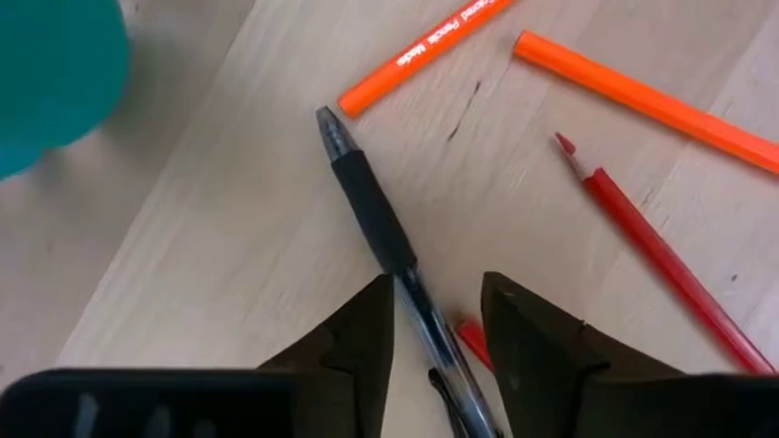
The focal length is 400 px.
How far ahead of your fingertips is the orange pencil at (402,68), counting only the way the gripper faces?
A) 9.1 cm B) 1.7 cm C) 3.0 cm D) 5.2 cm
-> C) 3.0 cm
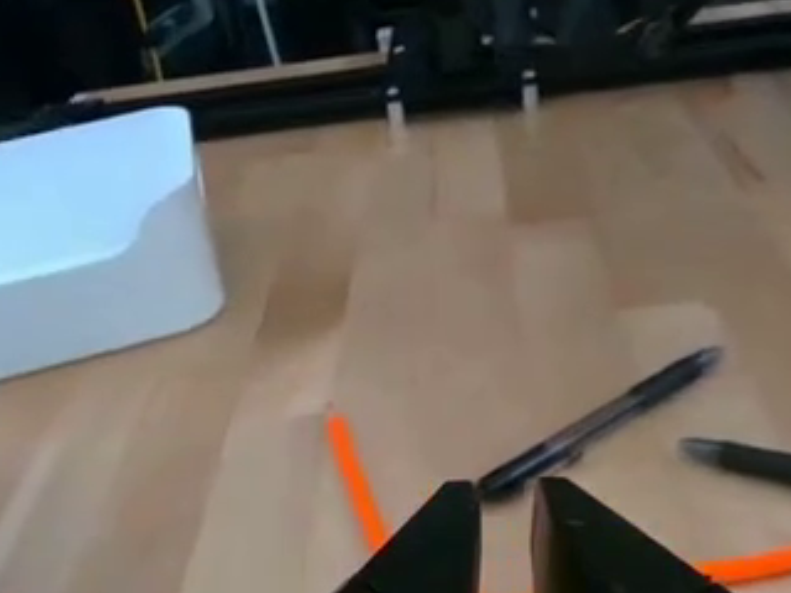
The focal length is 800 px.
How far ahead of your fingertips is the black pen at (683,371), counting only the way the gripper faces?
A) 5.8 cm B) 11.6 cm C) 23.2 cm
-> C) 23.2 cm
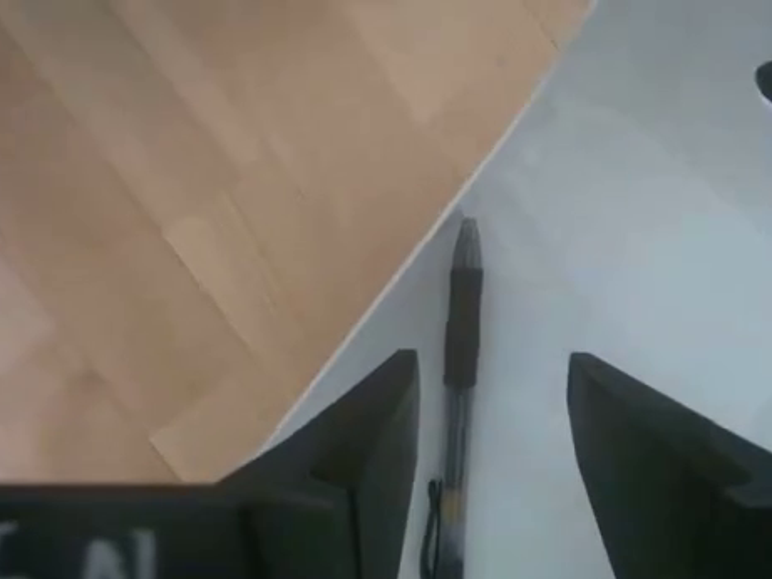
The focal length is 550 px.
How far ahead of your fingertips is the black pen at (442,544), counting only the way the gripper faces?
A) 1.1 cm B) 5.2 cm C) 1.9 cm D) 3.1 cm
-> B) 5.2 cm
